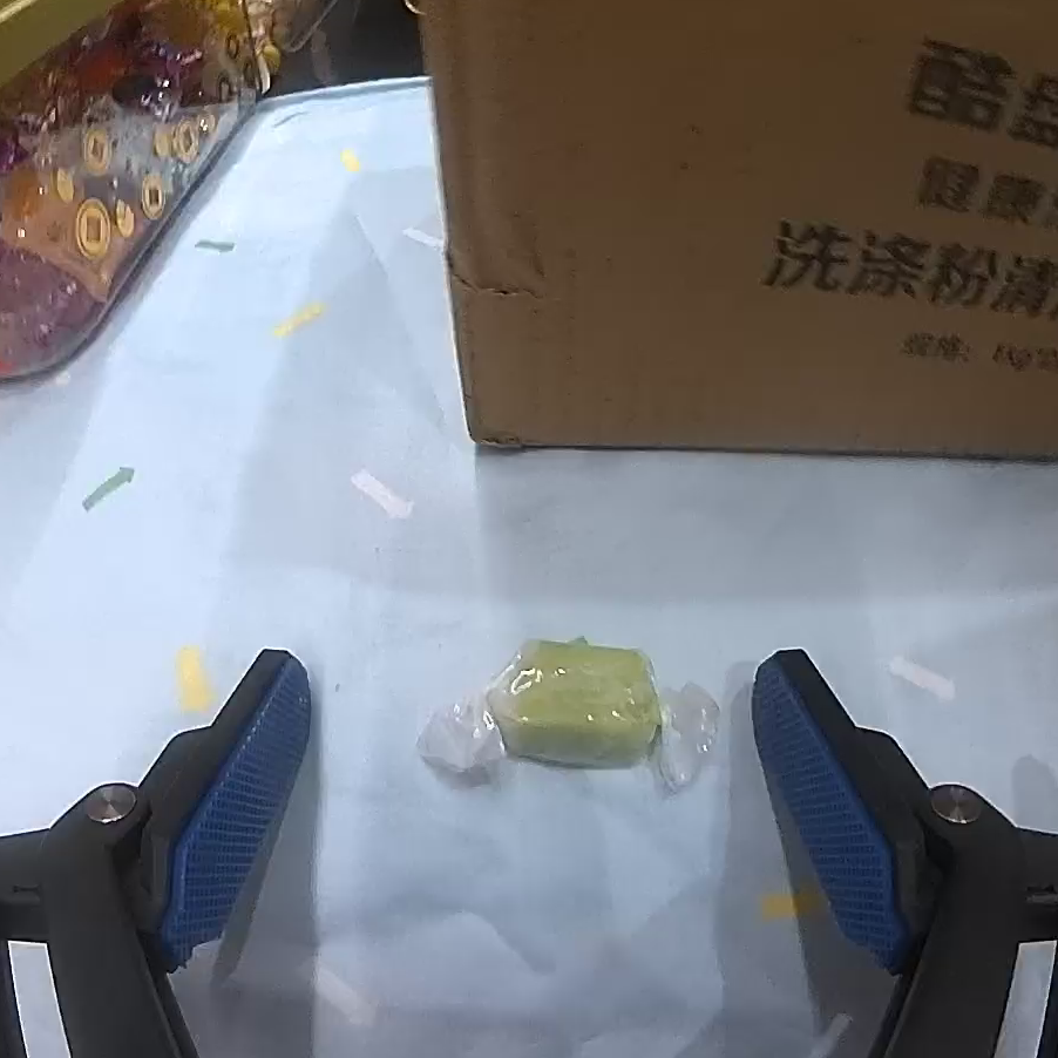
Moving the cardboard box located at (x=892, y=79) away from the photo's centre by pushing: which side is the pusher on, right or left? left
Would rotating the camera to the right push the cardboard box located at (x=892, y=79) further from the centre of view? no
